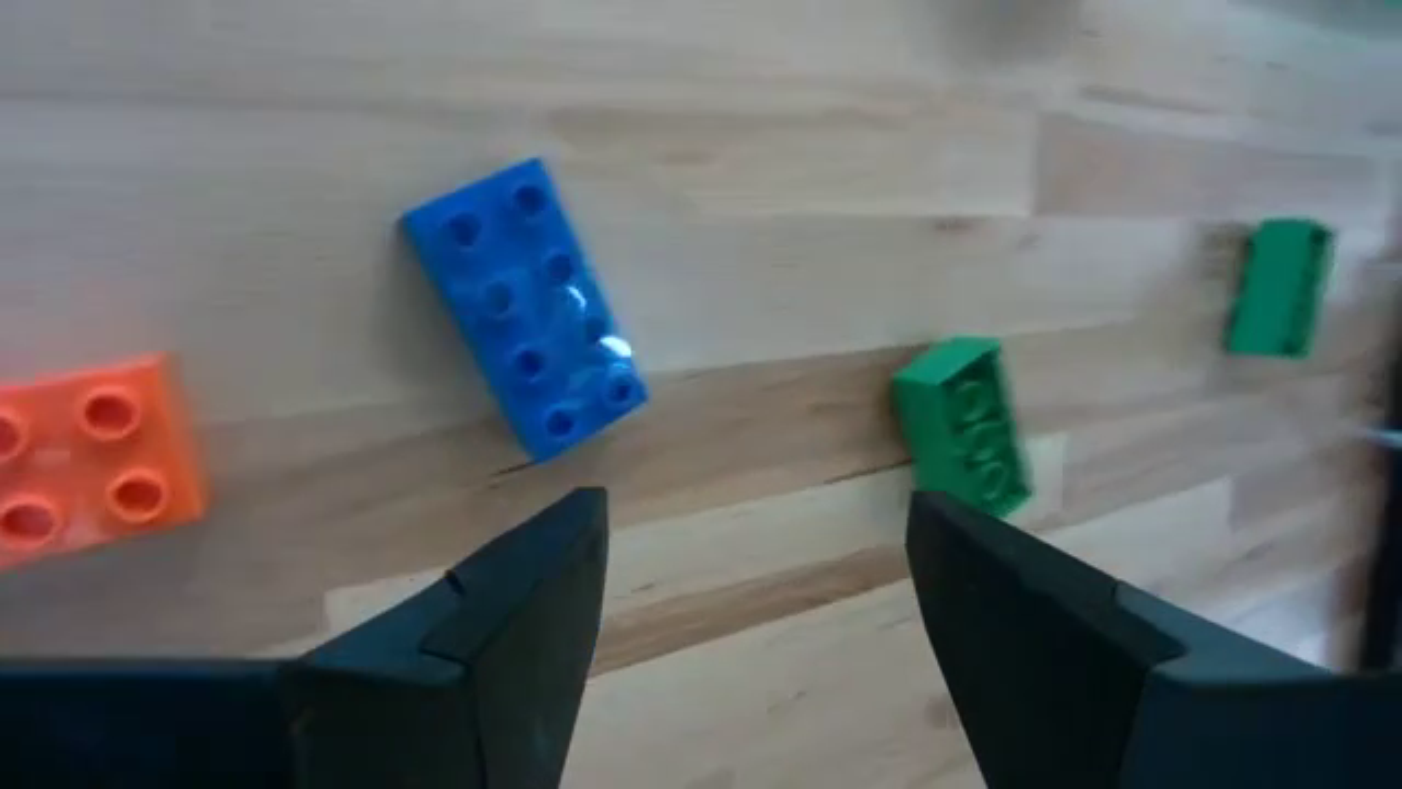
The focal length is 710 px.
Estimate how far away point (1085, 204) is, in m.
0.282
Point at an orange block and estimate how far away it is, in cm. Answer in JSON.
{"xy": [88, 448], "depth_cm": 12.8}
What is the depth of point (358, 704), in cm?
4.1
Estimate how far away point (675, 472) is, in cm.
21.3
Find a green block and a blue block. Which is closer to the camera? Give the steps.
Green block: at (964, 424), depth ≈ 23.8 cm
Blue block: at (529, 310), depth ≈ 16.3 cm
Compare the depths: 16.3 < 23.8
Closer: blue block
